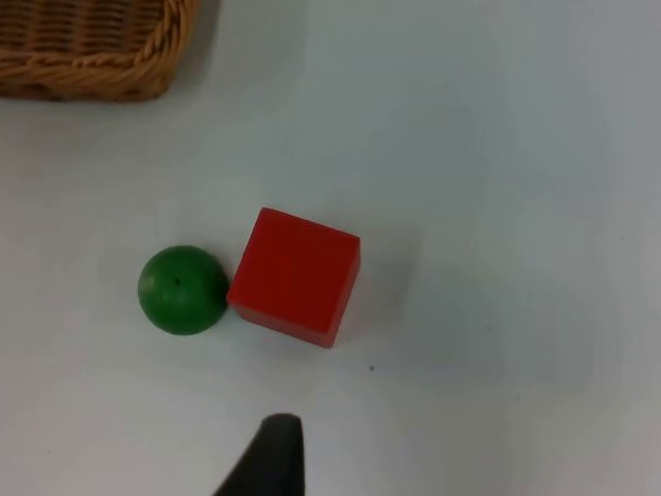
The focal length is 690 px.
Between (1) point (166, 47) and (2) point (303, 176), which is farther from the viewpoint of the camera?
(2) point (303, 176)

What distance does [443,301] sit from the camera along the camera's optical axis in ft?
1.19

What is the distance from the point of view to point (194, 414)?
34.8cm

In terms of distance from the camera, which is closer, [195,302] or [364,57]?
[195,302]

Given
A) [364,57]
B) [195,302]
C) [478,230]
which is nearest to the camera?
[195,302]

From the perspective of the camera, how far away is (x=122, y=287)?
1.212ft

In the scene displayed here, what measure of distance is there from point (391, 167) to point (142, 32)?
0.523 ft

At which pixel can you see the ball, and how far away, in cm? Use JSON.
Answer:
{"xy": [184, 290], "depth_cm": 32.6}

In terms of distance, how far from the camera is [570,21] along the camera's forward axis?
41.2 centimetres

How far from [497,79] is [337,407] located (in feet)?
0.68

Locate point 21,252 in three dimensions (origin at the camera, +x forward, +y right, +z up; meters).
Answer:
(0.377, -0.165, -0.003)

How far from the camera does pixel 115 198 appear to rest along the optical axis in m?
0.39

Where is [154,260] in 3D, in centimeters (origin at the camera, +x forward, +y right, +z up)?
(33.6, -8.5, -0.6)

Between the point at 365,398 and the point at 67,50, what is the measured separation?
0.832ft

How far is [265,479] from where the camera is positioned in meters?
0.09

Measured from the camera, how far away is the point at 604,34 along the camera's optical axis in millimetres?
408

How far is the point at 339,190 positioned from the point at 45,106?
0.575ft

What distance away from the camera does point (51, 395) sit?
1.158ft
